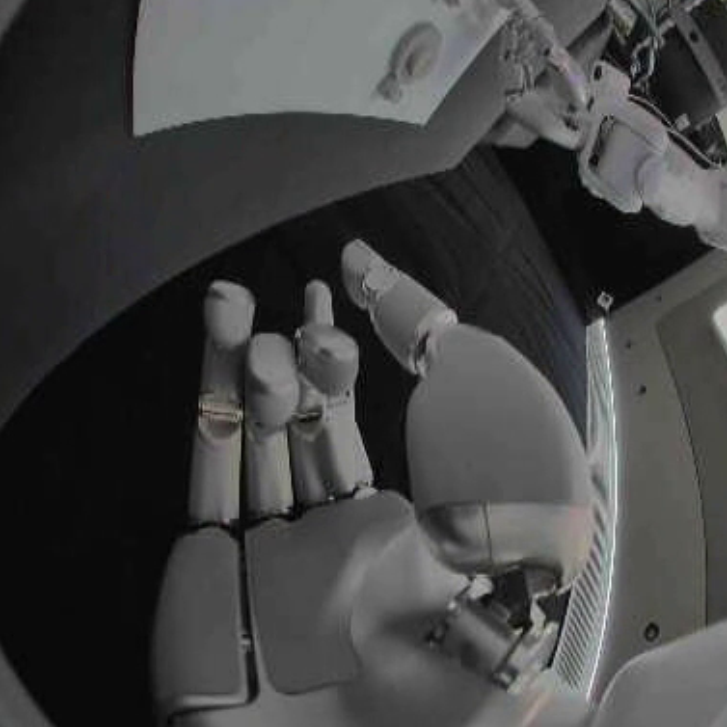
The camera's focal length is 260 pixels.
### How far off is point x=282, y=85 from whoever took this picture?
14.5cm.

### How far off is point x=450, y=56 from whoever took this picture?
21.9cm.

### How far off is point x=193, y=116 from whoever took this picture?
11.6cm.

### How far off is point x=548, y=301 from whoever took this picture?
202.1cm.

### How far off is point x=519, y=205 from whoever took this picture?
219.6cm.

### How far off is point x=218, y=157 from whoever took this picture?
16.5cm.

